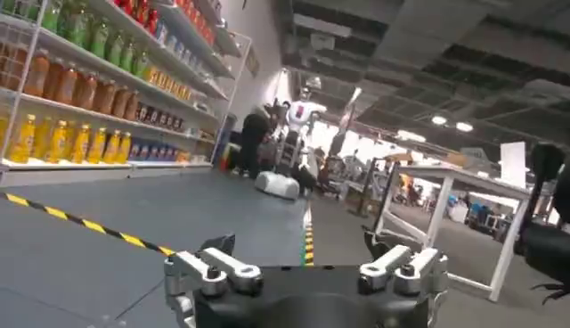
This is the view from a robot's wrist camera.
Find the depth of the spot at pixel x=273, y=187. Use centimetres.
435.6 centimeters
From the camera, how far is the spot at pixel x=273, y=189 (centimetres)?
435.5 centimeters
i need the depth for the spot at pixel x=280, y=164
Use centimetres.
467.5 centimeters
